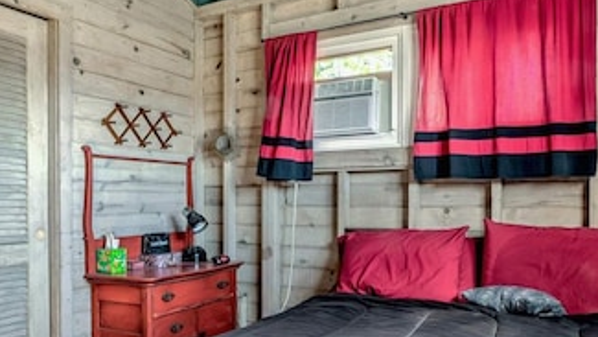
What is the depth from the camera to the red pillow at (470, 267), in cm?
253.7
